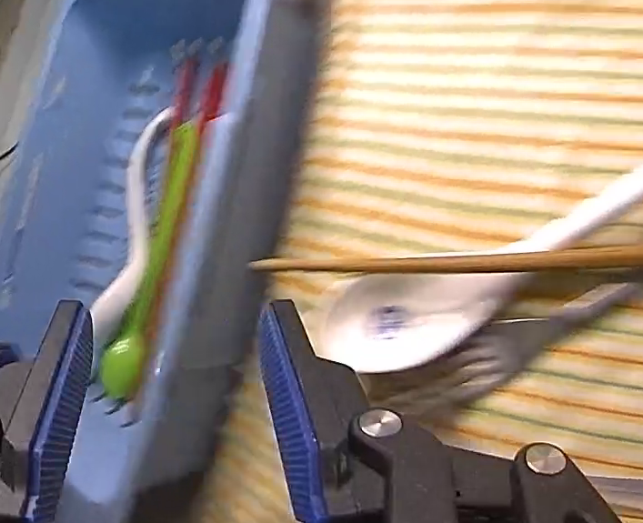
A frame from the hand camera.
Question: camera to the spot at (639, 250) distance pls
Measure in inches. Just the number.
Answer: 6.8

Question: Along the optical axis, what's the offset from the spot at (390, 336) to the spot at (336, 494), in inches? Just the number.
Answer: -5.5

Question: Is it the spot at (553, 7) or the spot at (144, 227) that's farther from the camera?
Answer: spot at (144, 227)

